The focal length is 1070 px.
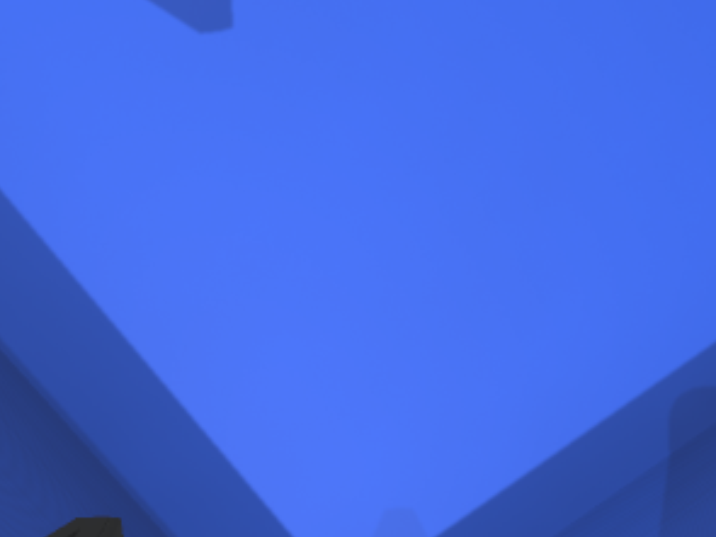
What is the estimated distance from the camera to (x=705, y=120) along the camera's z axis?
0.21 meters

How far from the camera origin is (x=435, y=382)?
0.22 metres

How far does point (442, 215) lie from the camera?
0.692 ft

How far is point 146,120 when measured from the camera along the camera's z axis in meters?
0.20

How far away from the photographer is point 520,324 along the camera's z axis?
0.22m

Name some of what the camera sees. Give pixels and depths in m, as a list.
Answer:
- bin (442, 115): 0.205 m
